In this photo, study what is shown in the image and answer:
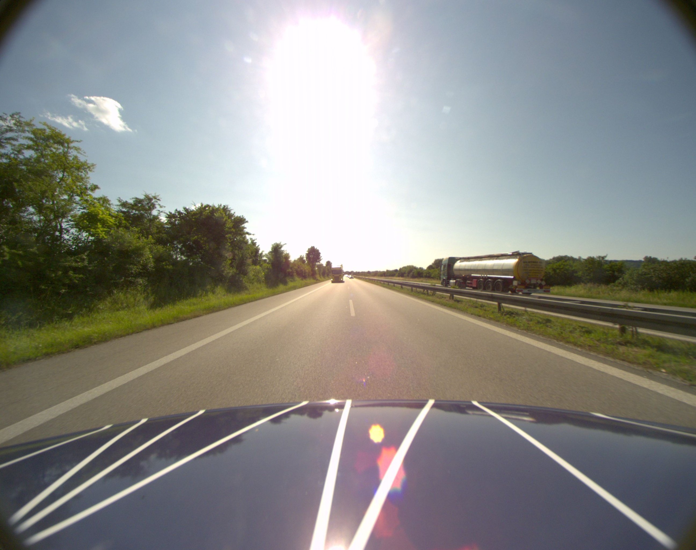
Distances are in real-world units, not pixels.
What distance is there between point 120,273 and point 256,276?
13.7 m

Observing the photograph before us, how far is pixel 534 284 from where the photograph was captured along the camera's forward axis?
16.7 meters

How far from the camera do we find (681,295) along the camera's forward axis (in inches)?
723

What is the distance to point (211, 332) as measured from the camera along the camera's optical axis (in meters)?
7.59

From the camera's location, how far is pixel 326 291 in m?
24.6

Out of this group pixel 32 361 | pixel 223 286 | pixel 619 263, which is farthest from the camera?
pixel 619 263

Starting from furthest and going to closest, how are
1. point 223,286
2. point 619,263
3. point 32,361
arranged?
1. point 619,263
2. point 223,286
3. point 32,361

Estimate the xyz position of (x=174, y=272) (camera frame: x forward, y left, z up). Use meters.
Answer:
(14.92, 10.66, 0.35)

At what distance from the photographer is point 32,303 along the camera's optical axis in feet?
26.8

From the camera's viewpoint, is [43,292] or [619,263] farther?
[619,263]

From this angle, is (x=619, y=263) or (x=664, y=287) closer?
(x=664, y=287)

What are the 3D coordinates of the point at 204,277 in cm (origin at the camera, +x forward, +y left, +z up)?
(1913, 1133, 5)

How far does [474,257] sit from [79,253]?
2727cm

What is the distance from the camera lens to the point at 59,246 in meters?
9.55

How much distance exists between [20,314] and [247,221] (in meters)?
21.6

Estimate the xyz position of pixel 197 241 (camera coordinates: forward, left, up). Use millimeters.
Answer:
(24049, 14941, 3536)

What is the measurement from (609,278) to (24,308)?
42.4 meters

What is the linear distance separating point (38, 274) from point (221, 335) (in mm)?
6868

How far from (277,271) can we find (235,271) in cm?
1166

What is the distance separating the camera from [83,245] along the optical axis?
10.7m

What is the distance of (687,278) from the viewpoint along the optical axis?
18910 millimetres

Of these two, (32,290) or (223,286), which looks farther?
(223,286)

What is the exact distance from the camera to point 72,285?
9.26 m
